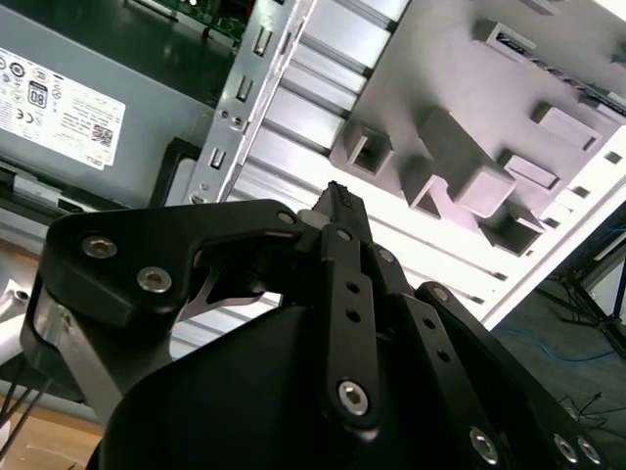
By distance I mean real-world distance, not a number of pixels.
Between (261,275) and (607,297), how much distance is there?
1.535 m

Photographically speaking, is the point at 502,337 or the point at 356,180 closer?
the point at 356,180

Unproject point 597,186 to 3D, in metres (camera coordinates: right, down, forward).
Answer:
(0.277, -0.044, 0.372)

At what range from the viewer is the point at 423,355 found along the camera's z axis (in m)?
0.084

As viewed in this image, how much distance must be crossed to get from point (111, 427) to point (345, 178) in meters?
0.338

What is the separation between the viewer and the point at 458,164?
0.245 metres

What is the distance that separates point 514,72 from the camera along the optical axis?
316 millimetres

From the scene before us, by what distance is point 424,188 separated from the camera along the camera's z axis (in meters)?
0.333

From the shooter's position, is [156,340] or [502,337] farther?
[502,337]

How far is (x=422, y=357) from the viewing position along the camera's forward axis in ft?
0.273

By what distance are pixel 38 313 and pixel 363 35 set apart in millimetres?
307

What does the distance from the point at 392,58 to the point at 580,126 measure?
171mm

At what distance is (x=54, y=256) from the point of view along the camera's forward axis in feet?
0.234

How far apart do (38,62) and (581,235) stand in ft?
1.556

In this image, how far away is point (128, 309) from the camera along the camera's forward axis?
0.227ft

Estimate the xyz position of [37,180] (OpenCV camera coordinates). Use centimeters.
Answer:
(-15.1, -2.8, 21.1)

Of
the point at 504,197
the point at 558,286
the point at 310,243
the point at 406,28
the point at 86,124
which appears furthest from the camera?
the point at 558,286

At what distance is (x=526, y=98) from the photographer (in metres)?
0.326

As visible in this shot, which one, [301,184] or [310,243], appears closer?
[310,243]

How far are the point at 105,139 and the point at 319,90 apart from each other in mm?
190

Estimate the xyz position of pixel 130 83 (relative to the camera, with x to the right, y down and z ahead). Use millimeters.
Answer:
(-89, -73, 190)

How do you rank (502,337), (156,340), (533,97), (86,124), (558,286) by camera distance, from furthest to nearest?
(502,337) → (558,286) → (533,97) → (86,124) → (156,340)

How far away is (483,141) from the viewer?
1.137ft
